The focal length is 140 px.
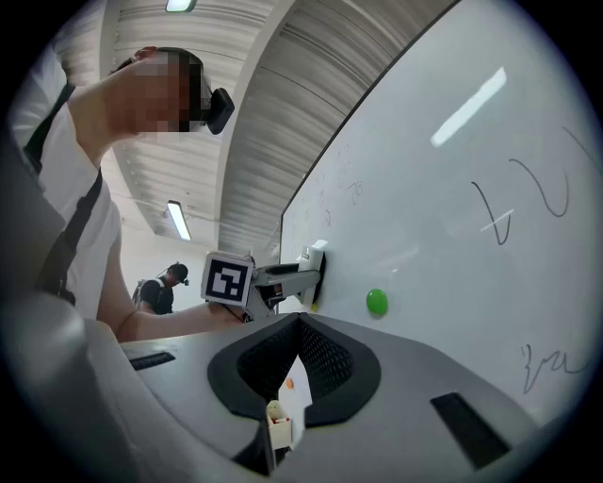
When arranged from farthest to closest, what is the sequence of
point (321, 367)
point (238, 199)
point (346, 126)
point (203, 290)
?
point (238, 199) > point (346, 126) > point (203, 290) > point (321, 367)

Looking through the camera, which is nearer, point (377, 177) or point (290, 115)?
point (377, 177)

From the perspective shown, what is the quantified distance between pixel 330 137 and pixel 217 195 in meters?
1.68

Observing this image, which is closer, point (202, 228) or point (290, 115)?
point (290, 115)

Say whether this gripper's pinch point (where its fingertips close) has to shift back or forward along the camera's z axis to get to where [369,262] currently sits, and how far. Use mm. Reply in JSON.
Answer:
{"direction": "forward", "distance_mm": 80}

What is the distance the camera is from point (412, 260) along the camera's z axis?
0.13m

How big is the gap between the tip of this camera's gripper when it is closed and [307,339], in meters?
0.03

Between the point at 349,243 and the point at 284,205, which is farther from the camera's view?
the point at 284,205

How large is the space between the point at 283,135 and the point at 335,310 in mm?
1720

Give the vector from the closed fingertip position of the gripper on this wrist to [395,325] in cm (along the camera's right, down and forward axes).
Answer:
(11.1, 4.3, 2.3)

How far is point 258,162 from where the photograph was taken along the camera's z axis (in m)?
1.62

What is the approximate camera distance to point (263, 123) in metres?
1.20

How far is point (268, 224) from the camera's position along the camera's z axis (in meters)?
2.81

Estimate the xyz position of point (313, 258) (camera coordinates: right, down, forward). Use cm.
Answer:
(1.9, 3.2, 26.0)

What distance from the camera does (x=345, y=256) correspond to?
23.5 cm

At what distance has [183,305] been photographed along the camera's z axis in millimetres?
2472

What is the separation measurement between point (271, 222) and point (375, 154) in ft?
8.74

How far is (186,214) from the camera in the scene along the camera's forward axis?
2247mm

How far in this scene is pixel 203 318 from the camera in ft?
0.57

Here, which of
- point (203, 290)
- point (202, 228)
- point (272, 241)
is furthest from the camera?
point (272, 241)

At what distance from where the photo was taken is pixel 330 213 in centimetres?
30.4

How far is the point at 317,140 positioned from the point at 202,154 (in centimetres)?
138.4

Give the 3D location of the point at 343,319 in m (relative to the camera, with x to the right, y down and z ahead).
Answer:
(0.063, 0.123, 0.201)

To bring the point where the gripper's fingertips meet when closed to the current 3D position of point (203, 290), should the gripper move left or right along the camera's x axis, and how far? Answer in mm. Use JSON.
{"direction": "left", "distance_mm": 128}

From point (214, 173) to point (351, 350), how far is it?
2186 millimetres

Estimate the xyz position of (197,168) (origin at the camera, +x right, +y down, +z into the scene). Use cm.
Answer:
(-138.4, -94.8, 150.3)

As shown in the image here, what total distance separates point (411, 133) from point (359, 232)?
171 mm
